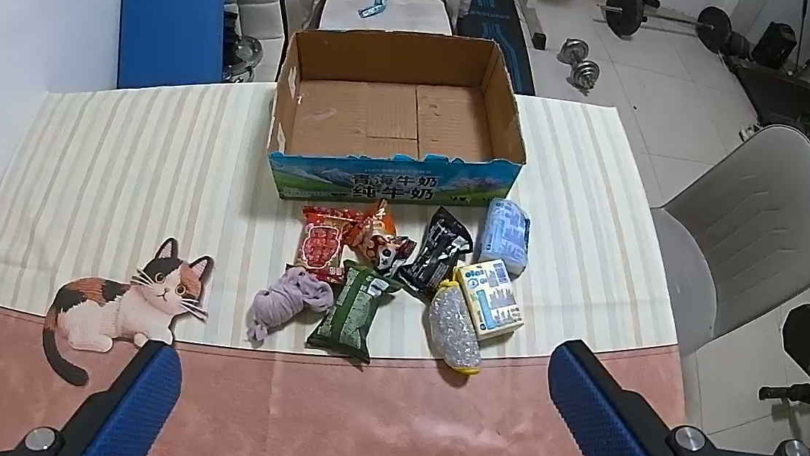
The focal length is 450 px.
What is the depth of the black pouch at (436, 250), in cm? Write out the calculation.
True size ~ 11.5 cm
Endpoints: (404, 289), (461, 223)
Apparent size = sqrt((461 - 404)**2 + (289 - 223)**2) = 87 px
Distance from the camera = focal length * true size / apparent size = 450 * 11.5 / 87 = 59.5 cm
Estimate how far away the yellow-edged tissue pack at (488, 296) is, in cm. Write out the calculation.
True size ~ 9.3 cm
Endpoints: (475, 263), (504, 335)
Apparent size = sqrt((504 - 475)**2 + (335 - 263)**2) = 78 px
Distance from the camera = focal length * true size / apparent size = 450 * 9.3 / 78 = 53.7 cm
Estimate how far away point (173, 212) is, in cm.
60.1
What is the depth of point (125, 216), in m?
0.593
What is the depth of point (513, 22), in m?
1.650
